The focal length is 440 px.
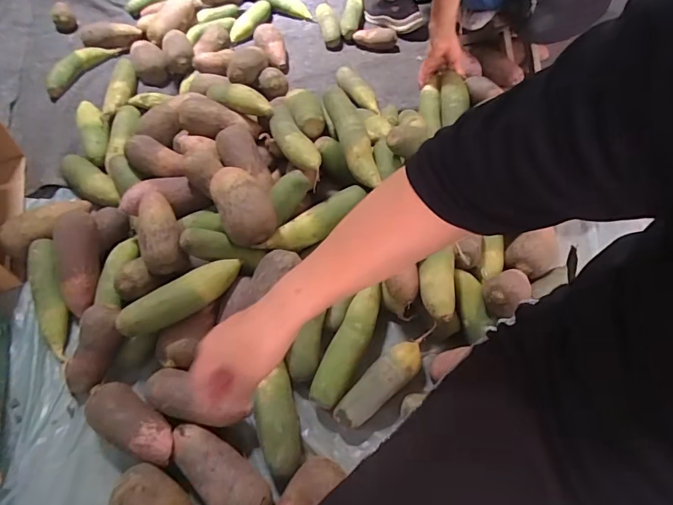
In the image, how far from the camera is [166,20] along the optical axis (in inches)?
46.44

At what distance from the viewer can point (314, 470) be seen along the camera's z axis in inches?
23.04

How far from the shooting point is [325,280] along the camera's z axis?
357mm

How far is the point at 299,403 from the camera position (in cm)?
69.1

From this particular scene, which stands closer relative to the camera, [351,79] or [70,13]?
[351,79]

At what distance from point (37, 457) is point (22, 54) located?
1.146m

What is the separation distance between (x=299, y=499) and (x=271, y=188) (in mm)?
498

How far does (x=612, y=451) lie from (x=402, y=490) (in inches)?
5.75

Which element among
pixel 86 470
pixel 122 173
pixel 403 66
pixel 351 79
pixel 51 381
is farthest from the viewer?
pixel 403 66

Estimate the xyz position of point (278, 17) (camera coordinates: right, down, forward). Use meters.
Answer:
(-0.178, -0.723, 1.346)

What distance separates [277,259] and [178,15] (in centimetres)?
91.3

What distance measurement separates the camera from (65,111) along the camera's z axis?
1082 mm

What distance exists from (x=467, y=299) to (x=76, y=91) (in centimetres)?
109.5

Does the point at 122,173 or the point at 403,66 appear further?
the point at 403,66

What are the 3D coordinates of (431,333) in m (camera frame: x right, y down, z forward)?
(0.157, 0.133, 0.720)

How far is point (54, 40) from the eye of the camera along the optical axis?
4.250 feet

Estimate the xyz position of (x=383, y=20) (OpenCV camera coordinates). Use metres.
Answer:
(0.136, -0.665, 1.254)

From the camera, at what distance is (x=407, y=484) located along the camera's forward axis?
331mm

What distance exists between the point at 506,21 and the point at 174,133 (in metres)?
0.804

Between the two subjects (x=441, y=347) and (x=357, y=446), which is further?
(x=441, y=347)

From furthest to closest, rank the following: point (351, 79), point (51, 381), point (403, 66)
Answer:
point (403, 66) → point (351, 79) → point (51, 381)

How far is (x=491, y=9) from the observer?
97.6 cm

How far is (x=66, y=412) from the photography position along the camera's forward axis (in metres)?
0.678
